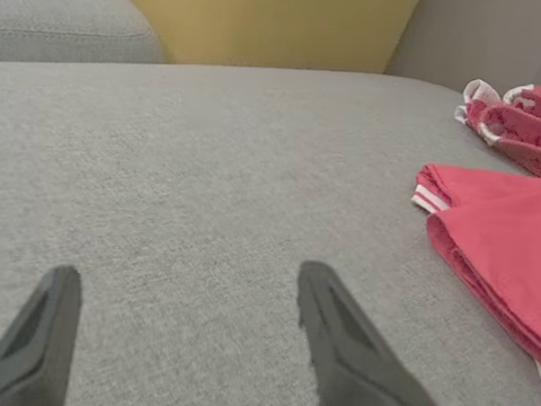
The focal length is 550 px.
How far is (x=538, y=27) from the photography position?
703 mm

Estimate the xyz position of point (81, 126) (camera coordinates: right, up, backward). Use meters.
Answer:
(-0.096, 0.039, -0.274)

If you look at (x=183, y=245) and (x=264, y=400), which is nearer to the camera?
(x=264, y=400)

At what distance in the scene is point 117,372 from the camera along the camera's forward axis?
0.160m

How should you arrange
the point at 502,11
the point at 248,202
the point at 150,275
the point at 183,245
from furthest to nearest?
the point at 502,11 > the point at 248,202 > the point at 183,245 > the point at 150,275

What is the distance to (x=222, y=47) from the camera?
2.114ft

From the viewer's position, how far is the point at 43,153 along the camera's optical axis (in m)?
0.241

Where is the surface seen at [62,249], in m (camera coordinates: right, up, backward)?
(-0.076, -0.017, -0.193)

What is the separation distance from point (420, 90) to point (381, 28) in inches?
7.37

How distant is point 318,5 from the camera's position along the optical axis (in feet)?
2.134

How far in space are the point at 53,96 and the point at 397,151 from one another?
22.6 centimetres

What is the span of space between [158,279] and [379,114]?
304 millimetres

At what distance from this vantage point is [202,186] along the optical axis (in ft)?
0.857

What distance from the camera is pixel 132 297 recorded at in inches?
7.36

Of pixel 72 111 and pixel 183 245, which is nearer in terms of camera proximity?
pixel 183 245

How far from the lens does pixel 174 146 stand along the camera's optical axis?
28.7 cm

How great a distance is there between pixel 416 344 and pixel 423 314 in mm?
21

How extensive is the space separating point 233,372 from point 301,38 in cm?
54.9

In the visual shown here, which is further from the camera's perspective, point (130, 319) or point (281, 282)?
point (281, 282)

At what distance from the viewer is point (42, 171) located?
0.228m

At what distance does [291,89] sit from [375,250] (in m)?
0.213

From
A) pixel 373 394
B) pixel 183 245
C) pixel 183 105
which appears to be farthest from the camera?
pixel 183 105

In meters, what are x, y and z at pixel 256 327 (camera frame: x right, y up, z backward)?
(-0.005, -0.045, -0.198)
